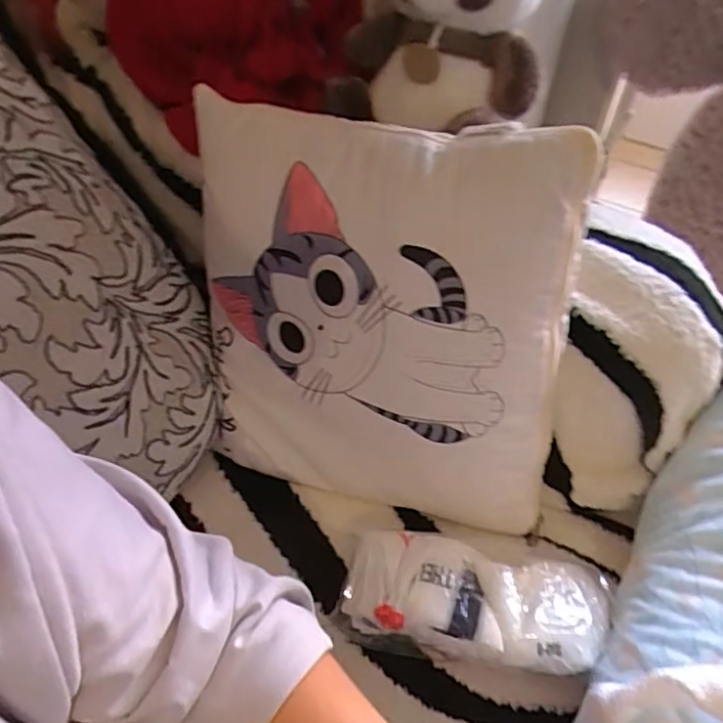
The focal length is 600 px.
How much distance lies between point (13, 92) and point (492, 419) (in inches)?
18.30

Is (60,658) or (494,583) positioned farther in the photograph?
(494,583)

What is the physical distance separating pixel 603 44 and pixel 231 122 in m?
0.471

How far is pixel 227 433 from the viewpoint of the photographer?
1.977 feet

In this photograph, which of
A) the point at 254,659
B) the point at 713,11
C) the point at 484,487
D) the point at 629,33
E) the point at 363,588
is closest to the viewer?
the point at 254,659

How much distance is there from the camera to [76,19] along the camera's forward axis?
0.708 m

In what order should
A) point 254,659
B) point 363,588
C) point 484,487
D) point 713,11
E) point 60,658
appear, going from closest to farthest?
point 60,658 < point 254,659 < point 363,588 < point 484,487 < point 713,11

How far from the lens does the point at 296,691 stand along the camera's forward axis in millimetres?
291

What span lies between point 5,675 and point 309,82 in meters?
0.558

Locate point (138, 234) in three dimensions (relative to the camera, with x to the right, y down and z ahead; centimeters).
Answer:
(-20.3, -11.5, 55.9)

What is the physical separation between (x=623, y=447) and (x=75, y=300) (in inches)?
19.22

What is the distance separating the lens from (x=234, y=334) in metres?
0.563

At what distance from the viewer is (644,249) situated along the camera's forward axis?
0.515m

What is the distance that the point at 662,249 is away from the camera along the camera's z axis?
1.710ft

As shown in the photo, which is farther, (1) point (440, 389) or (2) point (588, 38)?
(2) point (588, 38)

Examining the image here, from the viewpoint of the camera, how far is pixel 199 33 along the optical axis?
1.905 ft

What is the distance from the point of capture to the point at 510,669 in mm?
458

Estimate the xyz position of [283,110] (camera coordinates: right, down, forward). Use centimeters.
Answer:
(-6.5, -21.2, 51.4)

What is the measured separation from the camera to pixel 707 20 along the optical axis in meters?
0.632

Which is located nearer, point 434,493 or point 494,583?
point 494,583

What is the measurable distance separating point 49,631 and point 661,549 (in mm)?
435

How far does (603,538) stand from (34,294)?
53.0 centimetres

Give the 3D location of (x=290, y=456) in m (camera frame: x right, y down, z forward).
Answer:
(-0.068, 0.093, 0.586)
